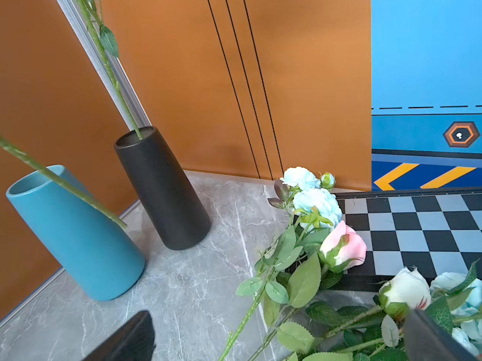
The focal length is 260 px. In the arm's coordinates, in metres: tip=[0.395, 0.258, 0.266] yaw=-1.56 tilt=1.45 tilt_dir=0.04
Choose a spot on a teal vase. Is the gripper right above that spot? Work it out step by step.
Teal vase: pixel (75, 235)
Spot straight below the gripper: below the image
Gap right in the image ≈ -0.326 m
Gap up in the image ≈ 0.211 m
Image right, in the arm's axes = (cos(yaw), sin(yaw)) = (cos(-1.56), sin(-1.56)) = (0.011, -1.000)
Image up, in the arm's axes = (-sin(yaw), cos(yaw)) = (1.000, 0.011)
Move = gap right × image right + gap up × image up = -0.326 × (0.011, -1.000) + 0.211 × (1.000, 0.011) = (0.207, 0.328) m
New position = tip + move = (0.395, 0.258) + (0.207, 0.328) = (0.602, 0.586) m
Length of the move = √(0.207² + 0.328²) = 0.388 m
Lined up (within 0.02 m)? 0.388 ≥ 0.02, so no
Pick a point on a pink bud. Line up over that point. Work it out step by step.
Pink bud: pixel (344, 246)
Spot straight below the gripper: below the image
Gap right in the image ≈ 0.047 m
Gap up in the image ≈ 0.175 m
Image right, in the arm's axes = (cos(yaw), sin(yaw)) = (cos(-1.56), sin(-1.56)) = (0.011, -1.000)
Image up, in the arm's axes = (-sin(yaw), cos(yaw)) = (1.000, 0.011)
Move = gap right × image right + gap up × image up = 0.047 × (0.011, -1.000) + 0.175 × (1.000, 0.011) = (0.176, -0.045) m
New position = tip + move = (0.395, 0.258) + (0.176, -0.045) = (0.571, 0.213) m
Length of the move = √(0.176² + (-0.045)²) = 0.182 m
Lined up before the move (within 0.02 m)? 0.182 ≥ 0.02, so no
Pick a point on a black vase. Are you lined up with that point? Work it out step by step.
Black vase: pixel (163, 192)
Spot straight below the gripper: below the image
Gap right in the image ≈ -0.224 m
Gap up in the image ≈ 0.288 m
Image right, in the arm's axes = (cos(yaw), sin(yaw)) = (cos(-1.56), sin(-1.56)) = (0.011, -1.000)
Image up, in the arm's axes = (-sin(yaw), cos(yaw)) = (1.000, 0.011)
Move = gap right × image right + gap up × image up = -0.224 × (0.011, -1.000) + 0.288 × (1.000, 0.011) = (0.286, 0.227) m
New position = tip + move = (0.395, 0.258) + (0.286, 0.227) = (0.681, 0.485) m
Length of the move = √(0.286² + 0.227²) = 0.365 m
Lined up (within 0.02 m)? 0.365 ≥ 0.02, so no
